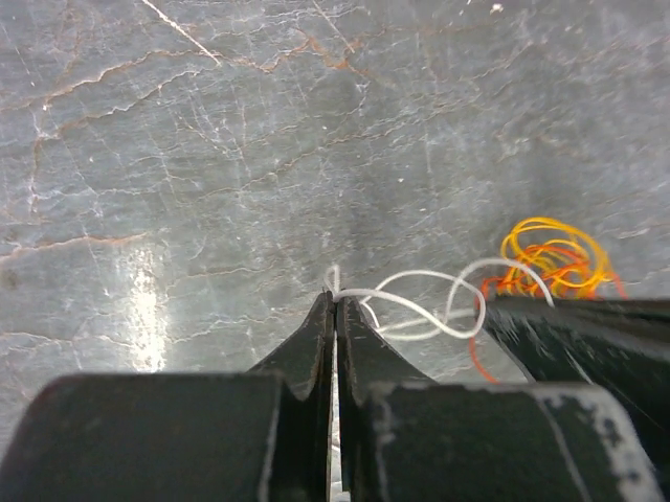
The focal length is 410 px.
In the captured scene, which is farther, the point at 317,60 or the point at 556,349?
the point at 317,60

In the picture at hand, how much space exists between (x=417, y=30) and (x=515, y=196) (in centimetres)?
13.9

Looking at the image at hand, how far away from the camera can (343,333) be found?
10.6cm

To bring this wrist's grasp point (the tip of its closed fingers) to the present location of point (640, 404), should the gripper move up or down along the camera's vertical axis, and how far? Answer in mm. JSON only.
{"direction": "down", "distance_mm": 31}

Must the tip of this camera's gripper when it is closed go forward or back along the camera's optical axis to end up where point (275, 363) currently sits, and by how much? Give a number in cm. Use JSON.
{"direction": "back", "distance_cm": 6.4}

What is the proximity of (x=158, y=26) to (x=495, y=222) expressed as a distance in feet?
0.85

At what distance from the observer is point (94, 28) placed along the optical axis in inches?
9.37

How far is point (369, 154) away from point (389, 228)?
0.172 ft

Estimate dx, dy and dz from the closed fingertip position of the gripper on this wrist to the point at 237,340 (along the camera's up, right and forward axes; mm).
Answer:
(-36, -63, 107)

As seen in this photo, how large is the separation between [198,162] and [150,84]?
54mm

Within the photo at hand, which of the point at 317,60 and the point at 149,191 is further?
the point at 317,60

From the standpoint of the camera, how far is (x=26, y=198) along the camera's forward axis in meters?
0.23

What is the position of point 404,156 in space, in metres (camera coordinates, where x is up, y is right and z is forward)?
(0.067, 0.044, 0.285)

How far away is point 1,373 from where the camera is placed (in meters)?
0.22

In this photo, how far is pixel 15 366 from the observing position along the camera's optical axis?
226 millimetres

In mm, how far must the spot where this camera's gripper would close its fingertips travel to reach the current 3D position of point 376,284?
132

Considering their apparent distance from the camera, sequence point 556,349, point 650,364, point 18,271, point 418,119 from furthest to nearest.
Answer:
point 418,119, point 18,271, point 556,349, point 650,364

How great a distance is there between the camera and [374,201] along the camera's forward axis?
0.916 feet

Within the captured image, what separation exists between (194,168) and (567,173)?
0.907ft

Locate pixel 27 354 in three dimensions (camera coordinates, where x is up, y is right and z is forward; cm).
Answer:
(-5.7, -17.6, 22.8)

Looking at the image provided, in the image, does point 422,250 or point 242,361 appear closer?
point 242,361

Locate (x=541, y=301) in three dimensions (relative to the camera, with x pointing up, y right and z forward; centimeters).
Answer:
(-2.0, 8.1, 16.6)

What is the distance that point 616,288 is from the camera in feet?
1.08

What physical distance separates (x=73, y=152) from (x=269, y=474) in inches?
10.22

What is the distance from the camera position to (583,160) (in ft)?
1.06

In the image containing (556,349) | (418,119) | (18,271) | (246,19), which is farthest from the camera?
(418,119)

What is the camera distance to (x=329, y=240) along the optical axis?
0.27 metres
